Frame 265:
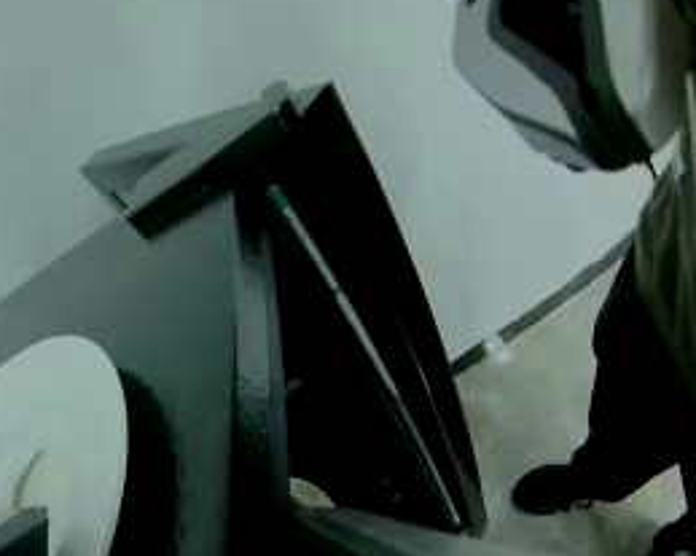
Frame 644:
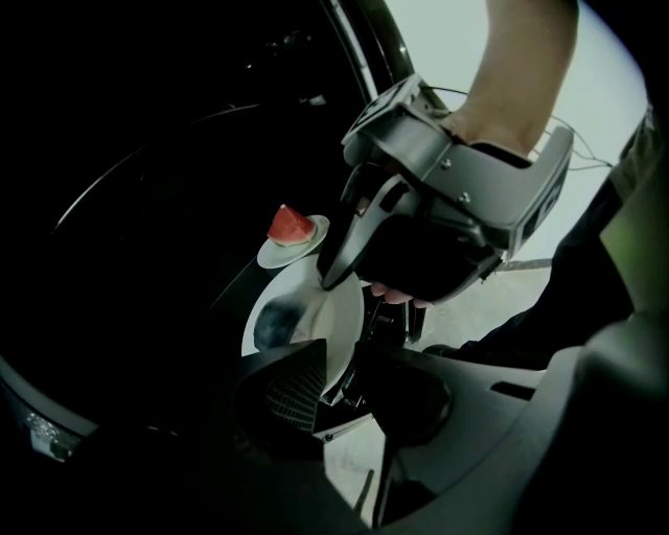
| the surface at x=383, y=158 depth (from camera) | 11.2 cm |
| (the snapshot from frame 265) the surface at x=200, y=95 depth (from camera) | 49.7 cm |
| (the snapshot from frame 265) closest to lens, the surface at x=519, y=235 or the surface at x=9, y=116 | The surface at x=9, y=116 |
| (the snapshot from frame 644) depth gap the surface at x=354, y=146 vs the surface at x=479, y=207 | 4.6 cm |
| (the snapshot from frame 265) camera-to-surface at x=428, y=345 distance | 37.4 cm |
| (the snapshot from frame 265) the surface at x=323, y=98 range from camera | 21.5 cm |
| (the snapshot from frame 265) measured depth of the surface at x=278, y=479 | 9.2 cm |
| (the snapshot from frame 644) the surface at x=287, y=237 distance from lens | 25.1 cm |
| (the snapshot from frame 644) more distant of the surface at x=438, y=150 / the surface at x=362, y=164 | The surface at x=362, y=164 |
